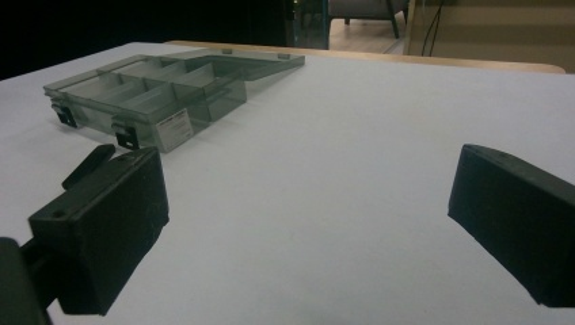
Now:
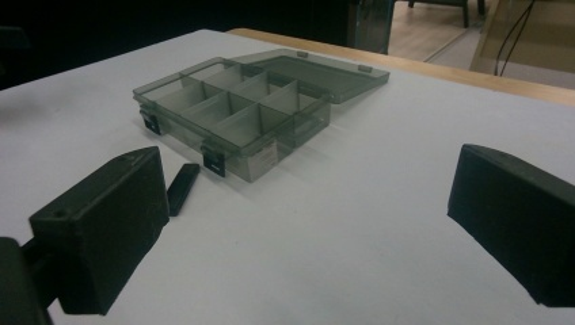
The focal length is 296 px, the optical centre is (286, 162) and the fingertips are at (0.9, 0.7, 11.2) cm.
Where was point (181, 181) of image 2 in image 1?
[93, 159]
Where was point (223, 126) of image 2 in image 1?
[134, 104]
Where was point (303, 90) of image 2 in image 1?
[221, 75]
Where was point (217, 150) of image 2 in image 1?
[128, 124]
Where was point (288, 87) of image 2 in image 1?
[202, 69]
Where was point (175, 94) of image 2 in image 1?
[90, 85]
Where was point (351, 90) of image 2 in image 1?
[265, 70]
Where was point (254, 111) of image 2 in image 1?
[168, 91]
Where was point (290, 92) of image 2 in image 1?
[206, 75]
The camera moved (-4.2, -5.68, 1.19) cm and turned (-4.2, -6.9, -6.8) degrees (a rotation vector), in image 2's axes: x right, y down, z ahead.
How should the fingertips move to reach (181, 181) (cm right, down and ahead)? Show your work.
Same point in image 1: (93, 159)
Lens distortion: small
With the camera's turn undone = (93, 159) rotated by (4.2, 6.9, 6.8) degrees = (142, 119)
Shift in y = 119 - 181 = -62 px
Pixels from centre = 119 - 162 = -43 px
Depth = (focal length * move down - pixels from centre * move ahead) / shift = (296 * (-5.68) - (-43) * 1.19) / (-62) = (-1681.28 - (-51.17)) / (-62) = -1630.11 / (-62) = 26.3 cm
Right of the camera = (x - centre x) * depth / focal length = (181 - 286) * 26.3 / 296 = -9.3 cm
Down from the camera = (y - centre y) * depth / focal length = (181 - 162) * 26.3 / 296 = 1.7 cm
From the fingertips = (right, down, depth) - fingertips = (-9.3, 1.7, 26.3) - (0.9, 0.7, 11.2) = (-10.2, 1.0, 15.1) cm
Between the fingers? no
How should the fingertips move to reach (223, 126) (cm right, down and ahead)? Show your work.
Same point in image 1: (134, 104)
Lens distortion: small
With the camera's turn undone = (134, 104) rotated by (4.2, 6.9, 6.8) degrees = (183, 70)
Shift in y = 70 - 126 = -56 px
Pixels from centre = 70 - 162 = -92 px
Depth = (focal length * move down - pixels from centre * move ahead) / shift = (296 * (-5.68) - (-92) * 1.19) / (-56) = (-1681.28 - (-109.48)) / (-56) = -1571.8 / (-56) = 28.1 cm
Right of the camera = (x - centre x) * depth / focal length = (223 - 286) * 28.1 / 296 = -6.0 cm
Down from the camera = (y - centre y) * depth / focal length = (126 - 162) * 28.1 / 296 = -3.4 cm
From the fingertips = (right, down, depth) - fingertips = (-6.0, -3.4, 28.1) - (0.9, 0.7, 11.2) = (-6.9, -4.1, 16.9) cm
Between the fingers? no
